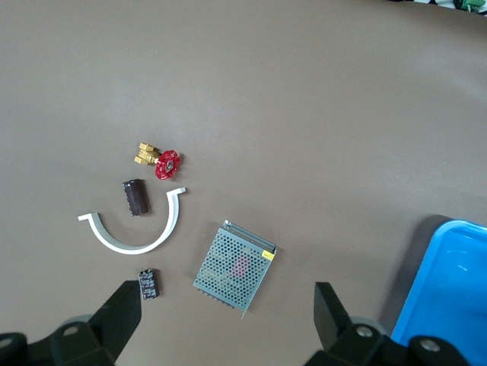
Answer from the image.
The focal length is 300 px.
Q: Along the approach vector, what's the offset from the TCP to the valve? A rough figure will do. Use a full sentence.
A: The approach-axis offset between the TCP and the valve is 12 in.
Q: Exercise: find the lateral displacement from the fingertips to the capacitor. A rough figure will do. Use a full sentence.
A: The TCP must translate sideways to align with the capacitor, by 7 in left.
Q: From the tips of the fingers, how far forward along the approach axis is the capacitor? A rough figure will do. Use a full sentence.
A: In the gripper's forward direction, the gap from the tips to the capacitor measures 13 in.
Q: In the gripper frame, where vertically is the valve compared with the gripper's line of pointing? A rough figure will do. Use a full sentence.
A: Aligning the fingers with the valve, as seen in the wrist camera, takes a vertical move of 3 in up.
Q: What's the lateral misalignment of the valve relative to the jaws? A rough figure will do. Use a full sentence.
A: The left/right gap between the gripper fingers and the valve measures 5 in left.
